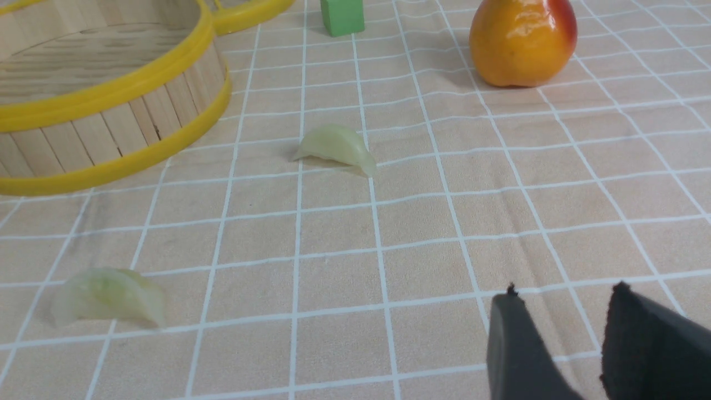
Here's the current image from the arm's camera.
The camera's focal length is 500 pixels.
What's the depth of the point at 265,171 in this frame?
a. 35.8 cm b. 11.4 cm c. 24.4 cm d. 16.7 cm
a
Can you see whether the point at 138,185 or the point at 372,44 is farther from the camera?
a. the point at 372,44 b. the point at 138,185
a
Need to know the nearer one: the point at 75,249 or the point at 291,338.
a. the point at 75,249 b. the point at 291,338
b
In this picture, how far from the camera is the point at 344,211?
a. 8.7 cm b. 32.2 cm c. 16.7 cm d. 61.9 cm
b
